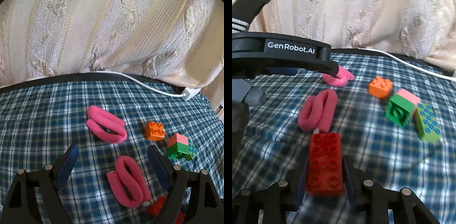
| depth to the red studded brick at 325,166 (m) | 0.103 |
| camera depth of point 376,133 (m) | 0.155 |
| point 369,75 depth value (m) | 0.255 |
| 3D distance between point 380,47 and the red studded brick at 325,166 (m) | 0.367 |
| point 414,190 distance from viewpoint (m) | 0.100 |
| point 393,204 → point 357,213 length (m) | 0.050 |
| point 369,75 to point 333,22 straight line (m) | 0.216 |
